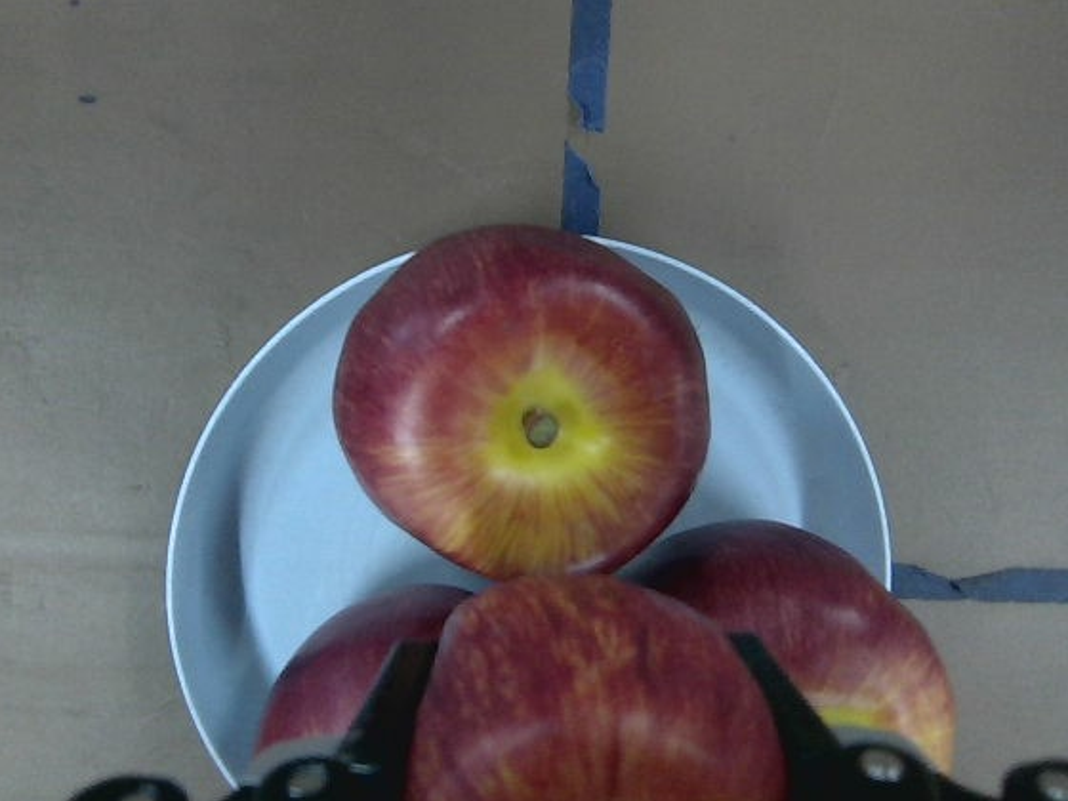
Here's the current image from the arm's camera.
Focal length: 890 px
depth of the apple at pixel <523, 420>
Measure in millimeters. About 165 millimeters
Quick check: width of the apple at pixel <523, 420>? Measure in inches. About 2.9 inches
